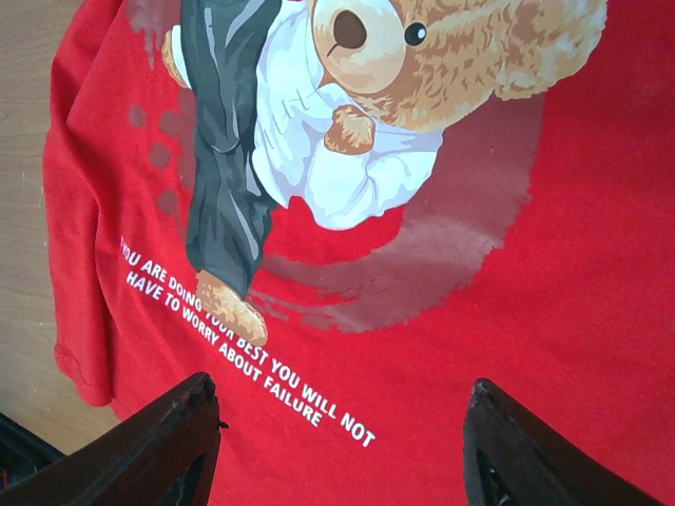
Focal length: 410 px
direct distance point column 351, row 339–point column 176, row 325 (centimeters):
13.5
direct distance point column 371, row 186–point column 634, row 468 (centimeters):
15.7
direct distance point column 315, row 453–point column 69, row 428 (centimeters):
29.5
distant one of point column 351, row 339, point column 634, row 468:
point column 351, row 339
